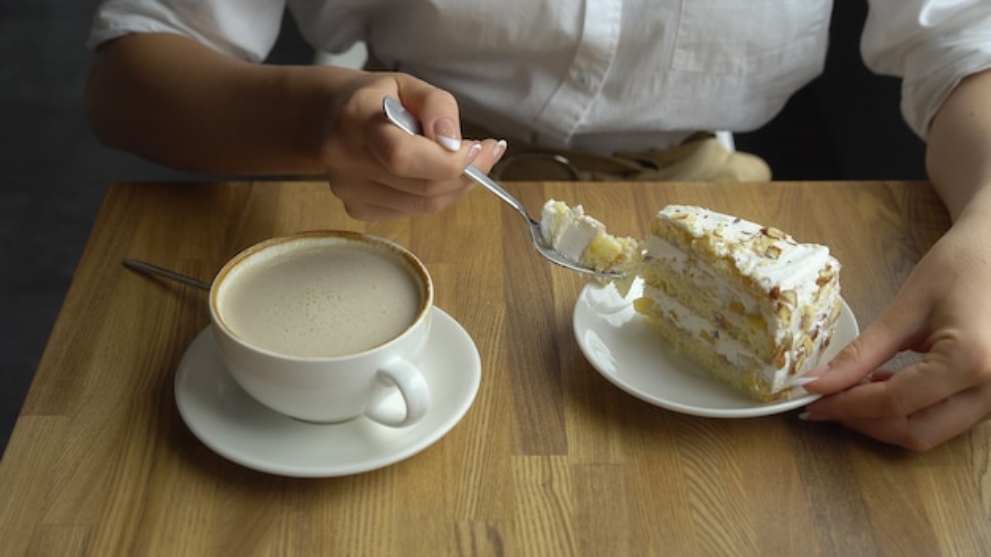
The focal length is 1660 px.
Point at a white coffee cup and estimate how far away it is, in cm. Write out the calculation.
Pixel: (326, 326)
Edges: (211, 291), (418, 353)
Size in the image = √((418 − 211)² + (353 − 291)²) = 216 px
Actual size ≈ 10.9 cm
Distance from the camera = focal length × actual size ÷ size in the image = 1660 × 10.9 ÷ 216 = 83.8 cm
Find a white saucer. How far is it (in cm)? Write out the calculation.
Pixel: (322, 442)
Edges: (186, 423), (474, 397)
Size in the image = √((474 − 186)² + (423 − 397)²) = 289 px
Actual size ≈ 14.6 cm
Distance from the camera = focal length × actual size ÷ size in the image = 1660 × 14.6 ÷ 289 = 83.9 cm
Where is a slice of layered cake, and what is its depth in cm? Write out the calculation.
Pixel: (740, 298)
Edges: (646, 238), (822, 352)
Size in the image = √((822 − 646)² + (352 − 238)²) = 210 px
Actual size ≈ 11.1 cm
Distance from the camera = focal length × actual size ÷ size in the image = 1660 × 11.1 ÷ 210 = 87.7 cm
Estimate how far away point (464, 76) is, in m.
1.117
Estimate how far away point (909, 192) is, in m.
1.051
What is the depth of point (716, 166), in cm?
119.5
